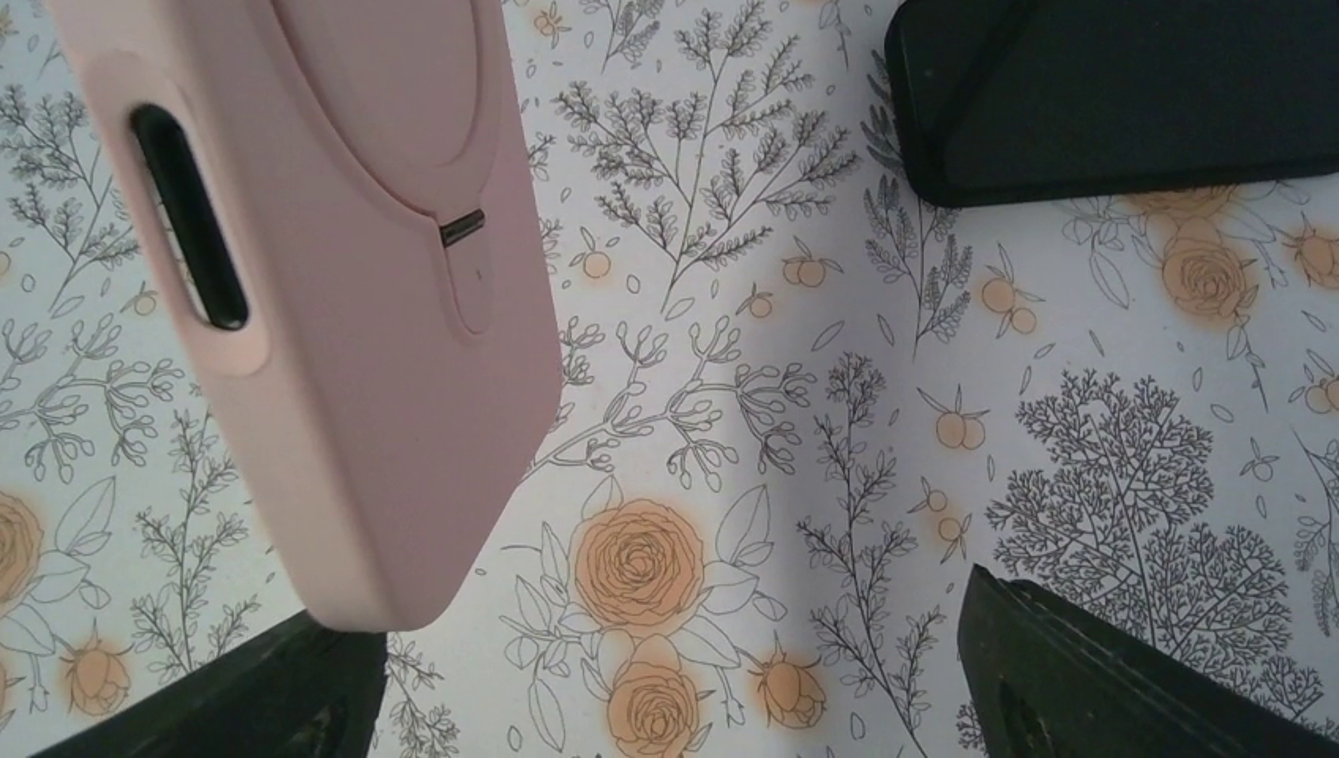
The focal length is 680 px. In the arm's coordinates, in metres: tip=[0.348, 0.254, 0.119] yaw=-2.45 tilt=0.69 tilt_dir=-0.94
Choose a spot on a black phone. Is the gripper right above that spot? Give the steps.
Black phone: at (1071, 98)
Where the gripper would land: (672, 589)
Gap right in the picture ≈ 0.131 m
Gap up in the picture ≈ 0.155 m
Picture right, in the arm's axes = (cos(yaw), sin(yaw)) = (cos(-2.45), sin(-2.45)) = (-0.770, -0.638)
Picture up, in the arm's axes = (-sin(yaw), cos(yaw)) = (0.638, -0.770)
Move = gap right × picture right + gap up × picture up = 0.131 × (-0.770, -0.638) + 0.155 × (0.638, -0.770) = (-0.002, -0.203) m
Target = tip + move = (0.348, 0.254) + (-0.002, -0.203) = (0.346, 0.051) m
Distance to move = √((-0.002)² + (-0.203)²) = 0.203 m
Lined up (within 0.02 m)? 0.203 ≥ 0.02, so no
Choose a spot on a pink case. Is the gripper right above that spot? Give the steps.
Pink case: at (382, 386)
Where the gripper would land: (672, 589)
Gap right in the picture ≈ -0.034 m
Gap up in the picture ≈ 0.027 m
Picture right, in the arm's axes = (cos(yaw), sin(yaw)) = (cos(-2.45), sin(-2.45)) = (-0.770, -0.638)
Picture up, in the arm's axes = (-sin(yaw), cos(yaw)) = (0.638, -0.770)
Move = gap right × picture right + gap up × picture up = -0.034 × (-0.770, -0.638) + 0.027 × (0.638, -0.770) = (0.043, 0.001) m
Target = tip + move = (0.348, 0.254) + (0.043, 0.001) = (0.391, 0.255) m
Distance to move = √(0.043² + 0.001²) = 0.043 m
Lined up (within 0.02 m)? 0.043 ≥ 0.02, so no
